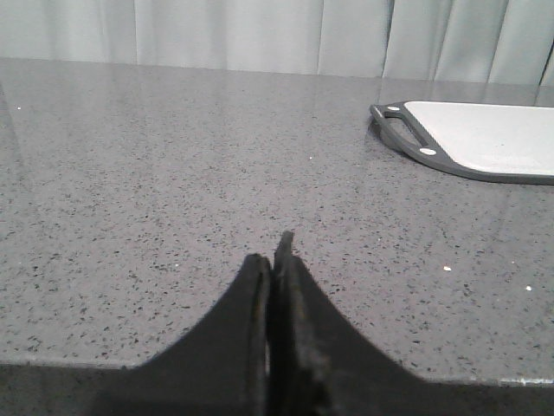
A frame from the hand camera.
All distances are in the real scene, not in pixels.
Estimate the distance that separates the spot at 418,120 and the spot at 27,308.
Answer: I'd say 43.2cm.
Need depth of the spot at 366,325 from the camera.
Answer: That's 20.9cm.
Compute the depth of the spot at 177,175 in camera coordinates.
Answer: Somewhere near 35.3cm.
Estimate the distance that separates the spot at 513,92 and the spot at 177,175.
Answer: They're about 59.9cm apart.
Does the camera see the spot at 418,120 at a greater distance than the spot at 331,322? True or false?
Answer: True
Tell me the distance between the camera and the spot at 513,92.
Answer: I'd estimate 69.7cm.
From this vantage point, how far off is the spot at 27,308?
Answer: Roughly 20.9cm.
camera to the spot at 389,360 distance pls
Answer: It's about 7.1cm away.
